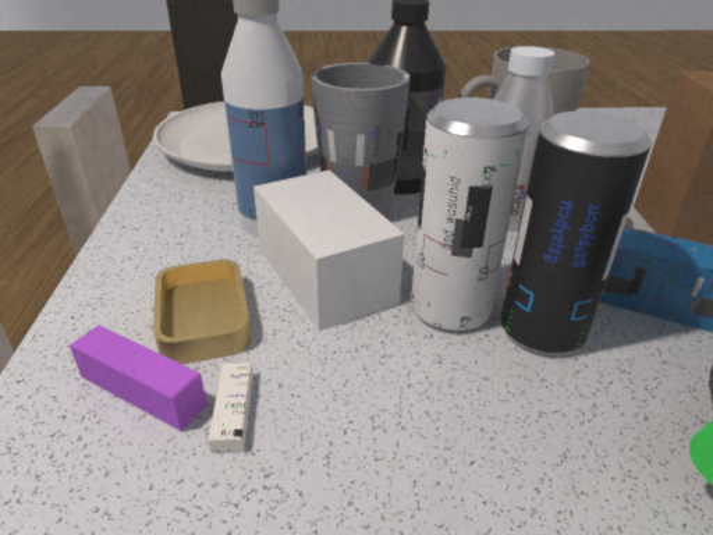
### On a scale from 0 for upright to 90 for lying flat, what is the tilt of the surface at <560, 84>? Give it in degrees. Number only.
1

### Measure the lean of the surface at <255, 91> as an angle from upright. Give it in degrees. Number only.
0

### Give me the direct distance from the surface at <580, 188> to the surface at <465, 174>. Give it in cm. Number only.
5.6

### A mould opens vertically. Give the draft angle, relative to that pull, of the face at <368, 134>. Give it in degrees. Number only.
4

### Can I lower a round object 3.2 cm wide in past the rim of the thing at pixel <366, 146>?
yes

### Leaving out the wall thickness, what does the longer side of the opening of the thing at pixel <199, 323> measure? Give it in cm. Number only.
7.1

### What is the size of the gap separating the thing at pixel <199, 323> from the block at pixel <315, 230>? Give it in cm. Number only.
2.7

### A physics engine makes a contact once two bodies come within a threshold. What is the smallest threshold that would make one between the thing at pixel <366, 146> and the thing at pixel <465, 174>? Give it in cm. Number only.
8.1

